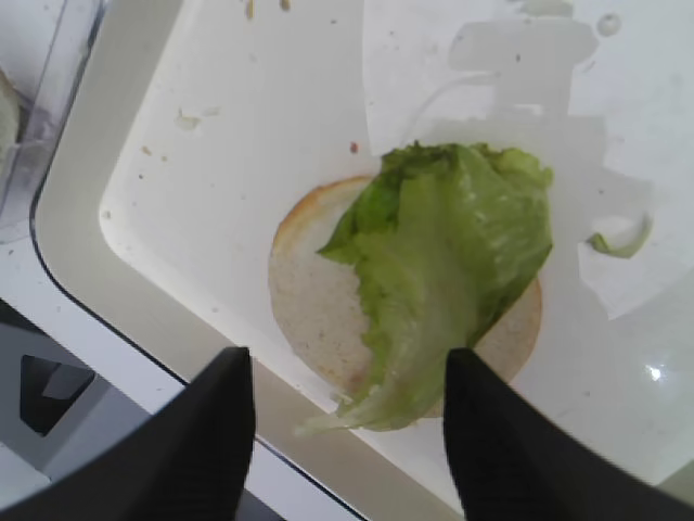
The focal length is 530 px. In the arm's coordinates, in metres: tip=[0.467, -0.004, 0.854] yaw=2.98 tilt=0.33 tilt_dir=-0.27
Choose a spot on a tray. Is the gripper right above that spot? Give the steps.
Tray: at (119, 234)
Going straight down, the gripper lands at: (400, 297)
Offset right in the image ≈ -0.125 m
Offset up in the image ≈ -0.002 m
Image right, in the arm's axes = (cos(yaw), sin(yaw)) = (cos(2.98), sin(2.98)) = (-0.987, 0.161)
Image up, in the arm's axes = (-sin(yaw), cos(yaw)) = (-0.161, -0.987)
Move = offset right × image right + offset up × image up = -0.125 × (-0.987, 0.161) + (-0.002) × (-0.161, -0.987) = (0.124, -0.018) m
Target = tip + move = (0.467, -0.004) + (0.124, -0.018) = (0.591, -0.022) m
Length of the move = √(0.124² + (-0.018)²) = 0.125 m
Lined up (within 0.02 m)? 0.125 ≥ 0.02, so no
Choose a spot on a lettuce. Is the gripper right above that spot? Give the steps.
Lettuce: at (449, 261)
Going straight down, the gripper lands at: (400, 297)
Offset right in the image ≈ 0.015 m
Offset up in the image ≈ 0.016 m
Image right, in the arm's axes = (cos(yaw), sin(yaw)) = (cos(2.98), sin(2.98)) = (-0.987, 0.161)
Image up, in the arm's axes = (-sin(yaw), cos(yaw)) = (-0.161, -0.987)
Move = offset right × image right + offset up × image up = 0.015 × (-0.987, 0.161) + 0.016 × (-0.161, -0.987) = (-0.017, -0.013) m
Target = tip + move = (0.467, -0.004) + (-0.017, -0.013) = (0.450, -0.017) m
Length of the move = √((-0.017)² + (-0.013)²) = 0.021 m
Lined up (within 0.02 m)? 0.021 ≥ 0.02, so no
